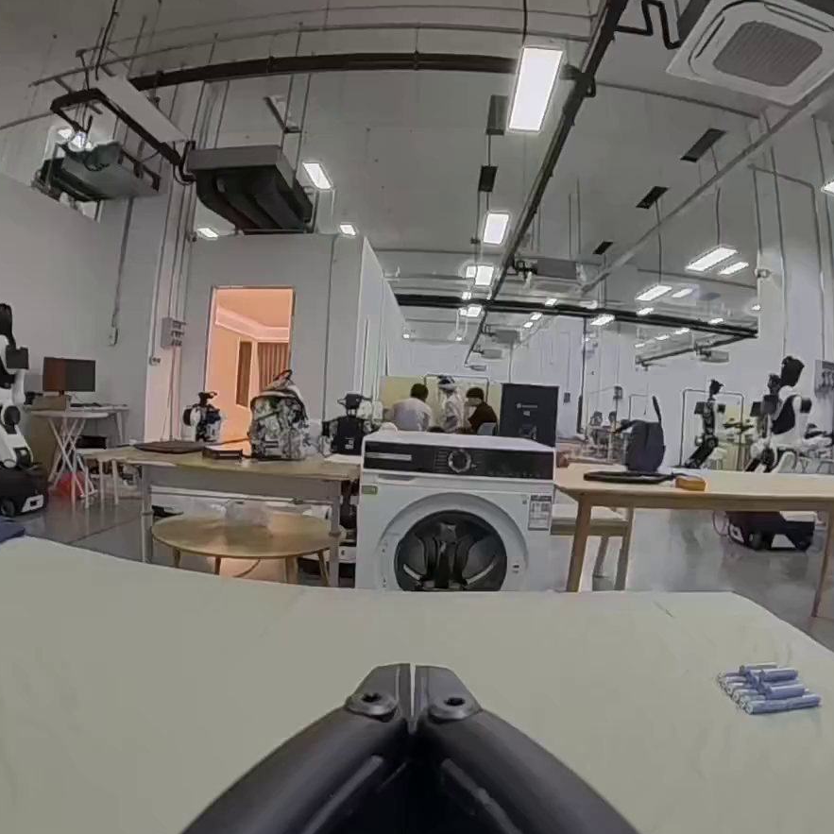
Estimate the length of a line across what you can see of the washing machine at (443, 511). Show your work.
Real size ≈ 58.8 cm
Endpoints: (358, 508), (551, 516)
Size in pixels = √((551 - 358)² + (516 - 508)²) = 193 px
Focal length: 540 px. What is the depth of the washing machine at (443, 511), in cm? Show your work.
Distance = focal length × real size / size in pixels = 540 × 58.8 / 193 = 164.5 cm
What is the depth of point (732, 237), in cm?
728.2
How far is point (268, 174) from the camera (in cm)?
516.3
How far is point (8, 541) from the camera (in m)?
1.06
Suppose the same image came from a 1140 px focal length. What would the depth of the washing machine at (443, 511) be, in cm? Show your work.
Distance = focal length × real size / size in pixels = 1140 × 58.8 / 193 = 347.3 cm
